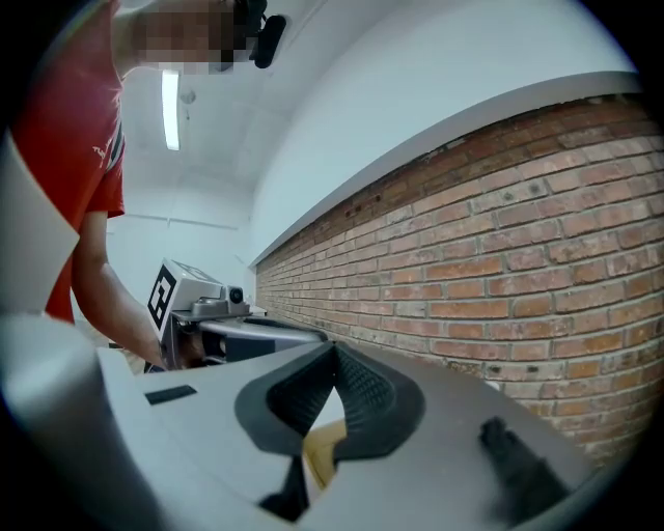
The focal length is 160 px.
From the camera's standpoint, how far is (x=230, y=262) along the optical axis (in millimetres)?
2614

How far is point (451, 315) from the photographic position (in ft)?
1.33

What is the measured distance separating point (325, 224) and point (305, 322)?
0.71 m

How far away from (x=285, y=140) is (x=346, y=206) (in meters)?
1.58

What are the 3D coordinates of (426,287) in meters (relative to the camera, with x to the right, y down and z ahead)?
(0.313, 0.075, 0.481)

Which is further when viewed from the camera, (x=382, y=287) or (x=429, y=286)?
(x=382, y=287)

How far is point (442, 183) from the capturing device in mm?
450

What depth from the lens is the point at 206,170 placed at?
7.850 ft

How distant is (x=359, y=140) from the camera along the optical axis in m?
0.58

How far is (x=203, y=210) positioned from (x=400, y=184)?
11.089ft

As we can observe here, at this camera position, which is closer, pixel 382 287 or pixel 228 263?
pixel 382 287

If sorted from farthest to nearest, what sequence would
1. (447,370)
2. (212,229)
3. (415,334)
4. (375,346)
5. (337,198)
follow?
(212,229), (337,198), (375,346), (415,334), (447,370)

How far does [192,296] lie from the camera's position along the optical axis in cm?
12.2

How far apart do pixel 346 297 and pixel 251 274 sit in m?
2.49

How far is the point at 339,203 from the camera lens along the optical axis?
903mm

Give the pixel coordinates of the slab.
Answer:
[323, 447]

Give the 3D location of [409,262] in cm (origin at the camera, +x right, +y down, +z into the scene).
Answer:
(27.7, -0.9, 54.3)

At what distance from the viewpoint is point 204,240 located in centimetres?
238.5
